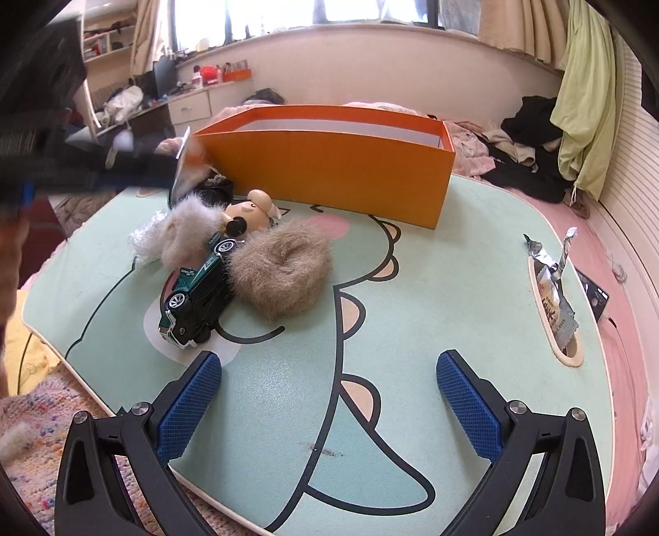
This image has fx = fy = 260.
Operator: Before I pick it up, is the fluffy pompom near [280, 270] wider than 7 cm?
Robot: No.
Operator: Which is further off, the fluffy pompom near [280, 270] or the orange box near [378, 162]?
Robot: The orange box is further.
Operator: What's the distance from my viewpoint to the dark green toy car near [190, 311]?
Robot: 11.0 cm, roughly.
